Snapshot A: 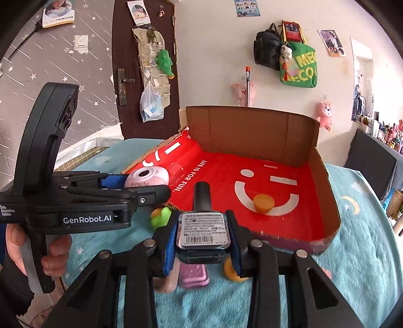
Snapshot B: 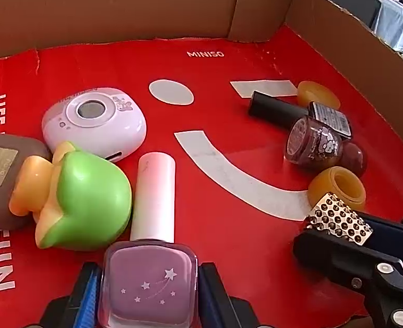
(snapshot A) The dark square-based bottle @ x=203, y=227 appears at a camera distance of 97 mm.
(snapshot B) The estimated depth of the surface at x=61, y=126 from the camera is 142 mm.
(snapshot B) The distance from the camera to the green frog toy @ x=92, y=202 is 109 mm.
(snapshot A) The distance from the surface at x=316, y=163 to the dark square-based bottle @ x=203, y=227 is 290 mm.
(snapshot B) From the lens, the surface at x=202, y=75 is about 250 mm away.
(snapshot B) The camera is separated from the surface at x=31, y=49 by 220 mm.
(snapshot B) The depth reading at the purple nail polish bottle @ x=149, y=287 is 102 mm.
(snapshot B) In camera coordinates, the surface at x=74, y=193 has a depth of 105 mm.
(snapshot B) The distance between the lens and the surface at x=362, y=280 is 114 mm.
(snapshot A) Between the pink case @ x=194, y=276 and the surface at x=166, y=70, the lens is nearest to the pink case @ x=194, y=276.
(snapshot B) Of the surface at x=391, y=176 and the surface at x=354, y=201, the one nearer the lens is the surface at x=354, y=201.
